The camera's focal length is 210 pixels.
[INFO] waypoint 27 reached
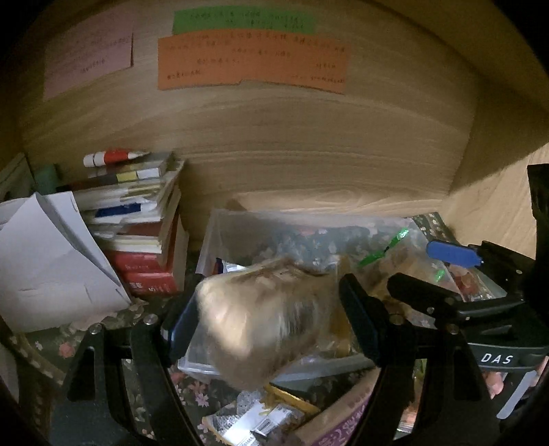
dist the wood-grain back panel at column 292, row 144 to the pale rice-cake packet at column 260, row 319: 8.2 inches
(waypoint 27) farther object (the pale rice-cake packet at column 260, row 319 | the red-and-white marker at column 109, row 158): The red-and-white marker
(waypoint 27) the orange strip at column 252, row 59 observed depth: 6.5 inches
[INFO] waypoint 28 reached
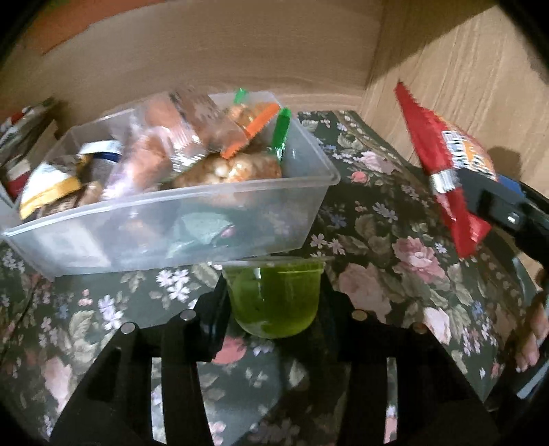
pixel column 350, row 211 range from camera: 7.2 inches
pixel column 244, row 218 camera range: 4.5 inches
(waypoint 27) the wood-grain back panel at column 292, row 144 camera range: 9.4 inches
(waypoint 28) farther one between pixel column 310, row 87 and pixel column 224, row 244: Pixel column 310, row 87
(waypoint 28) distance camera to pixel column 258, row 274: 3.8 inches
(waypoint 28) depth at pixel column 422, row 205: 8.0 inches
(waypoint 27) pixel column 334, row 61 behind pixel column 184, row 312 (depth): 4.0 inches
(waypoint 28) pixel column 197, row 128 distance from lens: 3.9 inches
